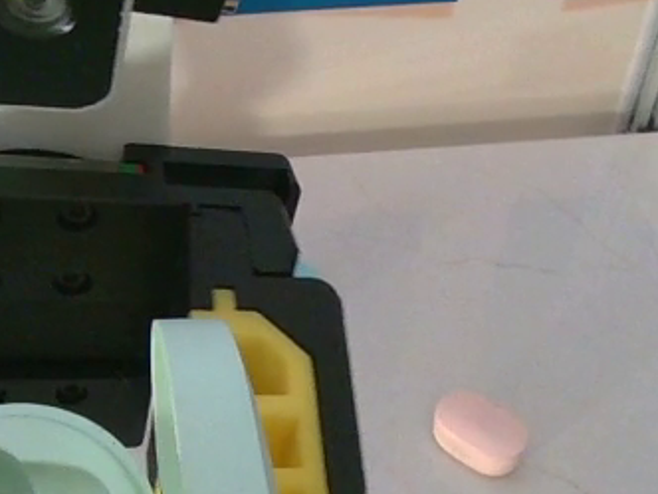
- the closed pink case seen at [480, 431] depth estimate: 0.480m.
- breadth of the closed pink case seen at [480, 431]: 0.059m.
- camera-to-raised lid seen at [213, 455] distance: 0.071m.
